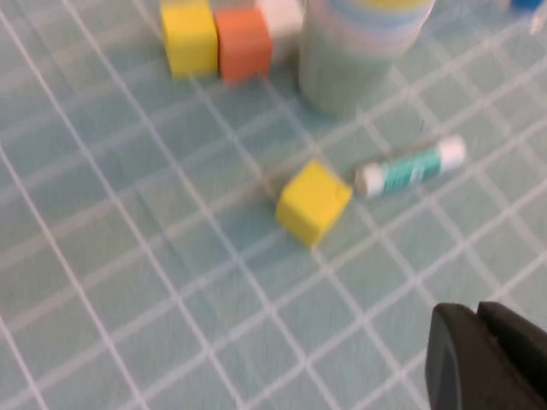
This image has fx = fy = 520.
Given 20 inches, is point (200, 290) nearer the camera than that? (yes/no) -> yes
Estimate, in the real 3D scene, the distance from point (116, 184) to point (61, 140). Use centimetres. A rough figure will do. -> 5 centimetres
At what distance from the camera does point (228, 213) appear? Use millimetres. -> 367 millimetres
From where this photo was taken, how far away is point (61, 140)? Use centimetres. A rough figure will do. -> 37 centimetres
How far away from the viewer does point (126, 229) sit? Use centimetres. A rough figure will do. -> 35 centimetres
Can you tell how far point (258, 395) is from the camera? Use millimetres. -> 323 millimetres
